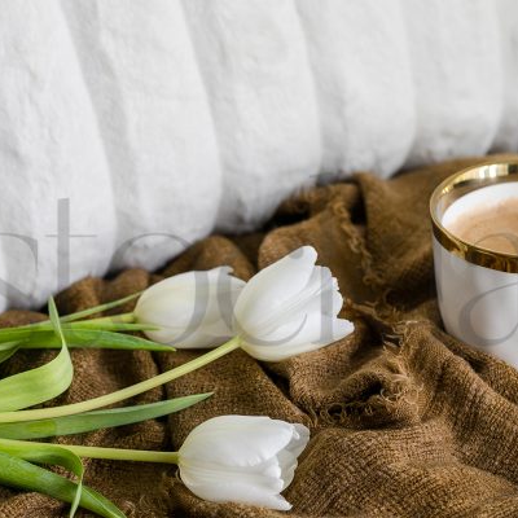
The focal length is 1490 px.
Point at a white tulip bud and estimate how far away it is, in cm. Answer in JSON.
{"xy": [242, 460], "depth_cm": 57.4}
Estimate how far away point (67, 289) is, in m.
0.708
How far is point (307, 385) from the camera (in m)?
0.640
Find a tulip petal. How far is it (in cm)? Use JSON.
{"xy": [236, 442], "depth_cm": 57.7}
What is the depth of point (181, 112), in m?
0.703
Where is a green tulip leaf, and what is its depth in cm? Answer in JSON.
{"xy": [93, 341], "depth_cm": 62.9}
